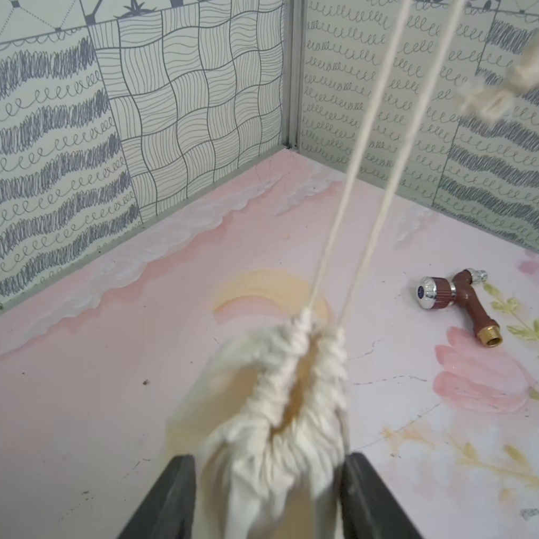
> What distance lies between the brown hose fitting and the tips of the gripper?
41.0 centimetres
